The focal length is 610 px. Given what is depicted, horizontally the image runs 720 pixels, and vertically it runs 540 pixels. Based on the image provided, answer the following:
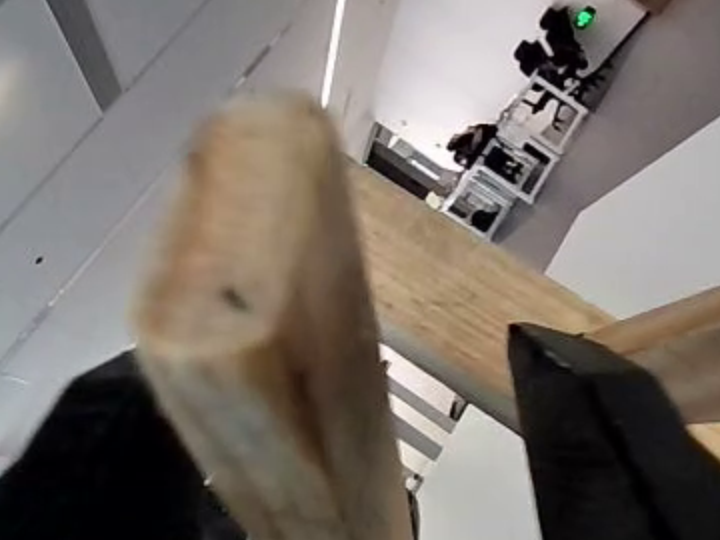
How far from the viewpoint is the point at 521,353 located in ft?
0.299

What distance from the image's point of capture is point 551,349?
0.273 ft

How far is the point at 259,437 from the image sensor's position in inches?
2.51

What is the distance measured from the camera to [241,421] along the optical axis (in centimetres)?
6.2
